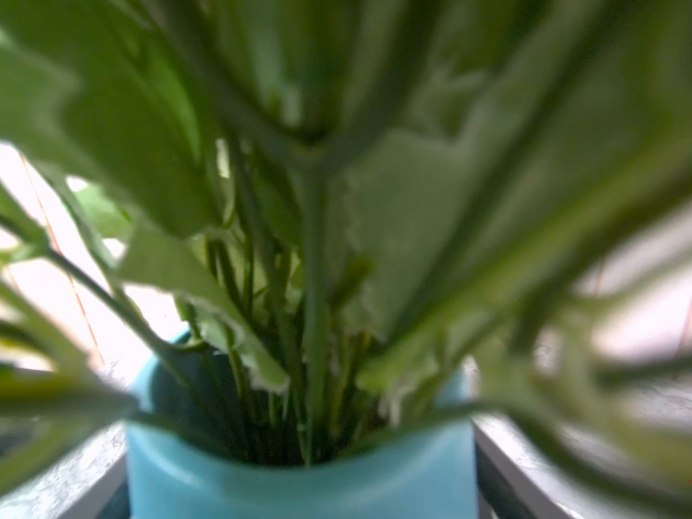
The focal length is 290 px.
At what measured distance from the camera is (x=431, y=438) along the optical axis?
0.259 ft

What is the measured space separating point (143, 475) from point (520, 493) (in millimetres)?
84

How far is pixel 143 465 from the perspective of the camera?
6.2 centimetres

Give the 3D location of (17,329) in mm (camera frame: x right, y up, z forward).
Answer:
(-98, -20, 75)

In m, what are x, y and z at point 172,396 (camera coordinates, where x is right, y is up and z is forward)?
(-0.055, -0.041, 0.086)

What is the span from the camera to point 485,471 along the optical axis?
0.079 m

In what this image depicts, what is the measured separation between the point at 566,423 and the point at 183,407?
0.100 metres

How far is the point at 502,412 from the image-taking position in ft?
0.235

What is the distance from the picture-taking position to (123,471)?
64 millimetres

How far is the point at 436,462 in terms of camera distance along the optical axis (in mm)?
78

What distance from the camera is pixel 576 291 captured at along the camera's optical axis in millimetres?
77

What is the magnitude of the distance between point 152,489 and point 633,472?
0.111 meters

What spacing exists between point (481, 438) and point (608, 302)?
0.047 m

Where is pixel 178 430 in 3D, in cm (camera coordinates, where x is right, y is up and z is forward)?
(-4.6, -4.4, 7.4)

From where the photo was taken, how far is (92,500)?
5.7 centimetres

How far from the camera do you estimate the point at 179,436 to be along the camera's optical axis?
7.4cm
